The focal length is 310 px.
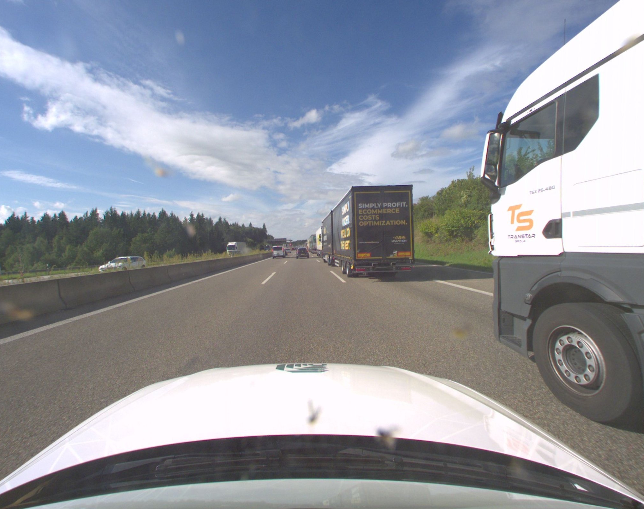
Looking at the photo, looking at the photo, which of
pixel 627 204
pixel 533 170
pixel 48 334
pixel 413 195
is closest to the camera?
pixel 627 204

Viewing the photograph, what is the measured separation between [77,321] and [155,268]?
24.8ft

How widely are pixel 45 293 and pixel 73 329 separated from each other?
290 centimetres

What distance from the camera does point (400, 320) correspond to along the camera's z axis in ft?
21.1

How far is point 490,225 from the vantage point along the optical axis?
4.38 m

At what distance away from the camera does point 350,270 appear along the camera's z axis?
602 inches

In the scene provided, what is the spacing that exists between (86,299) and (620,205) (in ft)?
37.7

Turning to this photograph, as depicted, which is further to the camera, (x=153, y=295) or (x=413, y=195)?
(x=413, y=195)

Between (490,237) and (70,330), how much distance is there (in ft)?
25.1

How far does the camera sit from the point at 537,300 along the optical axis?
11.6ft

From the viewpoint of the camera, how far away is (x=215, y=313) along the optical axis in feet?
24.3

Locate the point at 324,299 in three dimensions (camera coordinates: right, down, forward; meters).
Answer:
(0.03, 1.28, 9.17)

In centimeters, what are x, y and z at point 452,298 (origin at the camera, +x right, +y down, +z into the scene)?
(362, 121, 913)

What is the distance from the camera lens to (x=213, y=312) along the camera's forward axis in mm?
7459

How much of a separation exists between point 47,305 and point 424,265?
20.2 meters

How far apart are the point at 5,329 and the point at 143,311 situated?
8.52 feet

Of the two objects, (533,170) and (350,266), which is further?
(350,266)

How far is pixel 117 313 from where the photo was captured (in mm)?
7364

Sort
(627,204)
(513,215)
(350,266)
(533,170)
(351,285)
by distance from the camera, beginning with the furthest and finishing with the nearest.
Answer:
(350,266) > (351,285) > (513,215) > (533,170) > (627,204)

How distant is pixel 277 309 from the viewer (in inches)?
305

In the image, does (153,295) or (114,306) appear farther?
(153,295)

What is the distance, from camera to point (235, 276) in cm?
1725

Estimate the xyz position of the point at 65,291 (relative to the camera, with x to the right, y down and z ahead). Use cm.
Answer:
(-730, 106, 830)
